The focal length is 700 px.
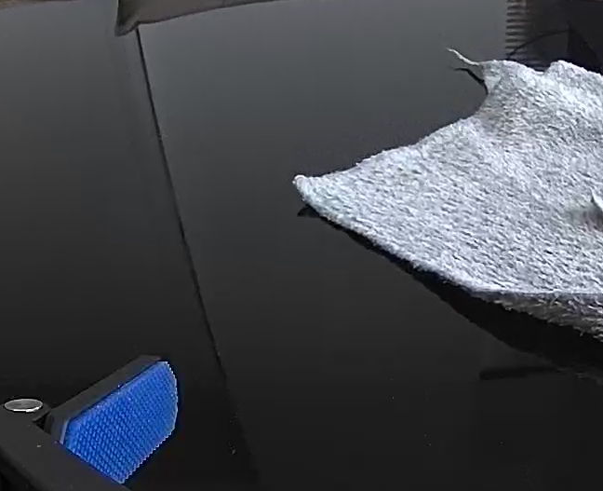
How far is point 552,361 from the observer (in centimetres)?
19.3

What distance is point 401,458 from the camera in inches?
6.93

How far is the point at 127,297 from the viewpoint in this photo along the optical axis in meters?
0.24

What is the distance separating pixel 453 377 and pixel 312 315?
0.166 ft

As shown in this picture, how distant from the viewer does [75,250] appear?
0.26 m

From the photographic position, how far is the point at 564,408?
18.0cm

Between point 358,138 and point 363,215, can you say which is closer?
point 363,215

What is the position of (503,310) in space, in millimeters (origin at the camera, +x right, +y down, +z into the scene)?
(63, 21, 212)

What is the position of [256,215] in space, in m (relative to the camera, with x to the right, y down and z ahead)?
(-0.017, -0.011, 0.266)

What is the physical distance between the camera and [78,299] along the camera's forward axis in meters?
0.24

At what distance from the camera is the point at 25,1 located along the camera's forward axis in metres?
0.52

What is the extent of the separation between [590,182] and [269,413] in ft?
0.49

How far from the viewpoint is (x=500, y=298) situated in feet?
0.68

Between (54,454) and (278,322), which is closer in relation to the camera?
(54,454)

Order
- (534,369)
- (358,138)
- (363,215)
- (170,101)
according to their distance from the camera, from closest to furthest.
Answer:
1. (534,369)
2. (363,215)
3. (358,138)
4. (170,101)

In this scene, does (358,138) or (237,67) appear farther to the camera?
(237,67)

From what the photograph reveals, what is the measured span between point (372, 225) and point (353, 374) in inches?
2.53

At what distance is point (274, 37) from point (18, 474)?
34.9cm

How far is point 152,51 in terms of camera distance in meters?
0.40

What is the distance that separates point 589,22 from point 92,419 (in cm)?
38.7

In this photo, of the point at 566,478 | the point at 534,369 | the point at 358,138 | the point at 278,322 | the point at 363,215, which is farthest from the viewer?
the point at 358,138

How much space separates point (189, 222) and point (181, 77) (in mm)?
132

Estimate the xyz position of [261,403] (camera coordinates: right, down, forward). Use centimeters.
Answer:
(-1.2, 4.5, 19.7)
